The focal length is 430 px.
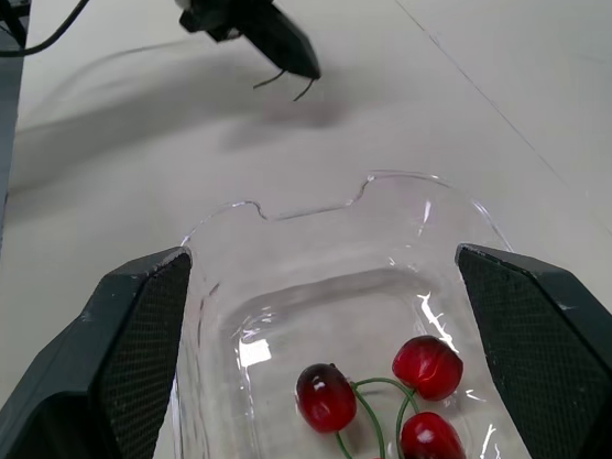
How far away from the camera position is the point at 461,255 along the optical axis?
10.3 centimetres

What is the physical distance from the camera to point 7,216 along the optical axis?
30.2 cm

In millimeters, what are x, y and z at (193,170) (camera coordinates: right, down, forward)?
(-85, -45, 321)

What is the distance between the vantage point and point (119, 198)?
307mm

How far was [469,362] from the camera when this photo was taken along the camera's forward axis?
233 mm

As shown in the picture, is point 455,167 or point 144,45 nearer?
point 455,167

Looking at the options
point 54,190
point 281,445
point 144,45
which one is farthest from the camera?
point 144,45

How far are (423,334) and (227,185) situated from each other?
16.7 cm

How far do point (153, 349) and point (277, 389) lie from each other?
171 mm

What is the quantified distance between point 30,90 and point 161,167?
7.05 inches

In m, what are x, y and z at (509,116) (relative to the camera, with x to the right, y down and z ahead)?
(0.165, -0.092, 0.352)

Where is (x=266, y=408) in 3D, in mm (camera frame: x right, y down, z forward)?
(-21, 94, 226)

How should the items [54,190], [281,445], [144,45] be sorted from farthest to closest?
1. [144,45]
2. [54,190]
3. [281,445]

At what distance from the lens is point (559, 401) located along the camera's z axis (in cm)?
6.8

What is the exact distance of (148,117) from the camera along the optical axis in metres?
0.358

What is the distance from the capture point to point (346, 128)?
344mm

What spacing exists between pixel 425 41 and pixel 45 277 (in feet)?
1.260

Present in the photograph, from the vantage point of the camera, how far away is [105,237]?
288 mm

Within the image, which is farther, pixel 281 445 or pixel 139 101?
pixel 139 101

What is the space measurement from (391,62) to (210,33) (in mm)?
167

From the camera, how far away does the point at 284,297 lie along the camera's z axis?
0.860 ft

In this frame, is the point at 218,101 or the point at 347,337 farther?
the point at 218,101
